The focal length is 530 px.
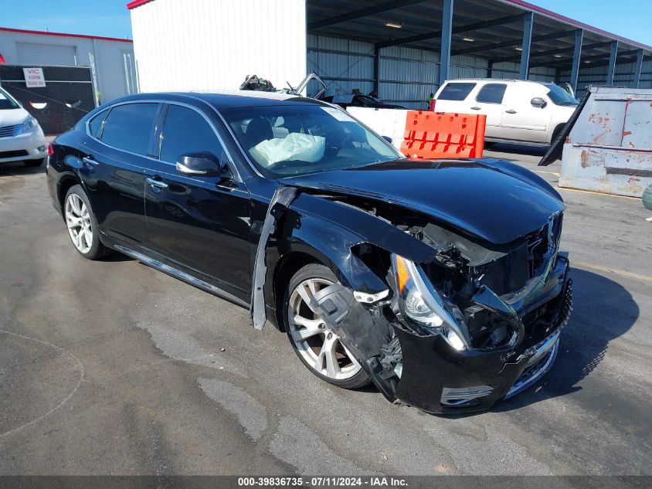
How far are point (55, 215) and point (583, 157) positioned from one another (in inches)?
332

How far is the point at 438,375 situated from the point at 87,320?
114 inches

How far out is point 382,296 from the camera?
8.52 feet

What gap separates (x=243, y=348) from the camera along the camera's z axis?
11.9ft

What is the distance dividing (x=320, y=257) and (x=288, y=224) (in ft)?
1.09

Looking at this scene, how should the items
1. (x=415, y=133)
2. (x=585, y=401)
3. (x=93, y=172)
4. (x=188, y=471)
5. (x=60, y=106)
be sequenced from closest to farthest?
(x=188, y=471), (x=585, y=401), (x=93, y=172), (x=415, y=133), (x=60, y=106)

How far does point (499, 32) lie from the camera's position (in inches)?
1079

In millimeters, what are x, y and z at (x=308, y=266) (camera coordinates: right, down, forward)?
(-100, 125, 3031)

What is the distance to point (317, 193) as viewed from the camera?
3.10 metres

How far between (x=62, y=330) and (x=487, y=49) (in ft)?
110

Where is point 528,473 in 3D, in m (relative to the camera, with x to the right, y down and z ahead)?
(0.94, 1.06, 2.44)

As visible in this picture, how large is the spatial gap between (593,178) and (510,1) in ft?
46.7

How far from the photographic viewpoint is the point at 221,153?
365cm

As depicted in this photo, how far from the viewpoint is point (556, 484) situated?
236cm

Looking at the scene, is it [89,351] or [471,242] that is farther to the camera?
[89,351]

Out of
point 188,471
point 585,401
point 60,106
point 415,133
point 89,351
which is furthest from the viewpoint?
point 60,106

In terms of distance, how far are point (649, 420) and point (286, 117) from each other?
120 inches

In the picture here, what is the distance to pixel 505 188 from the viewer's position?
3.19 m

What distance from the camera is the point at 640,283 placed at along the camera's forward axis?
4795 millimetres

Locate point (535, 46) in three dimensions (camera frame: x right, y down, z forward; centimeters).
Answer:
(1303, -1229, 3271)

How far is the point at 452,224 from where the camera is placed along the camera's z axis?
2642mm

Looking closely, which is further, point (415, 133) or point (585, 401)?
point (415, 133)

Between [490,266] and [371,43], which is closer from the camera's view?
[490,266]
